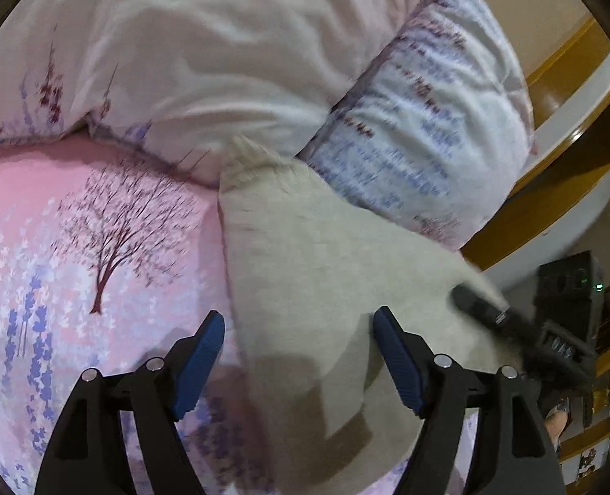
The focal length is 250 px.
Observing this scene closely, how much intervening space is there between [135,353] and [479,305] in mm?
204

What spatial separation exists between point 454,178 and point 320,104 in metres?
0.194

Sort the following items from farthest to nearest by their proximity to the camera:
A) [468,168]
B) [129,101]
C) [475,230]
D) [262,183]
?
[475,230] → [468,168] → [262,183] → [129,101]

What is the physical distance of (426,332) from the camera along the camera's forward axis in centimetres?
12.7

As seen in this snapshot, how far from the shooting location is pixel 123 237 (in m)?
0.126

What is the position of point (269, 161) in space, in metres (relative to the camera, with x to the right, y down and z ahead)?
(-0.026, -0.066, 0.181)

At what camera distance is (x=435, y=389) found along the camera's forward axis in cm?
6.1

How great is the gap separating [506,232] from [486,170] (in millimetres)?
1605

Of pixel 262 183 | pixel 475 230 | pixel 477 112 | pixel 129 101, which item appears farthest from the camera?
pixel 475 230

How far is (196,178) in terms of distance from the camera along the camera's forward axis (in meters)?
0.188

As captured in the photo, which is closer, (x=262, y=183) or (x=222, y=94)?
(x=222, y=94)

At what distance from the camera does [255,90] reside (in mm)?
148

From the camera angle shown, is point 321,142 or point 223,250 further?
point 321,142

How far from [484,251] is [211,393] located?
1960 millimetres

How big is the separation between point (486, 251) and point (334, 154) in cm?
180.6

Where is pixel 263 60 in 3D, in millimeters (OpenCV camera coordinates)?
(-27, -122, 127)

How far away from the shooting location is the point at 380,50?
0.571 feet

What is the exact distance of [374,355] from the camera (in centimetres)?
11.1

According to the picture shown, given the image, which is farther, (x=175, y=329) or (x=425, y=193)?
(x=425, y=193)

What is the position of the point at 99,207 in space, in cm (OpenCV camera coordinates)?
(-13.4, -2.6, 12.1)

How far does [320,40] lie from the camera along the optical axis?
0.132 m

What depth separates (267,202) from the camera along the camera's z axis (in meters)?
0.162

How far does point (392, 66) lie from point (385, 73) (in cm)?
1.2
